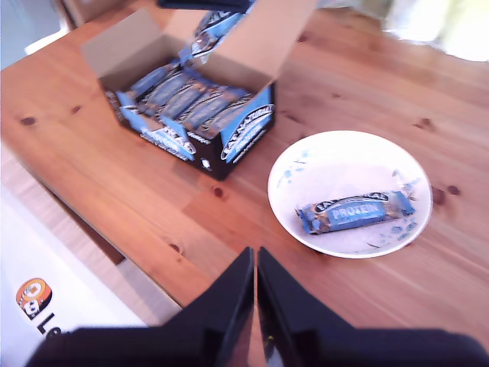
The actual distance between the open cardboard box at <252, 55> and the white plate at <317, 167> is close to nineteen centimetres.
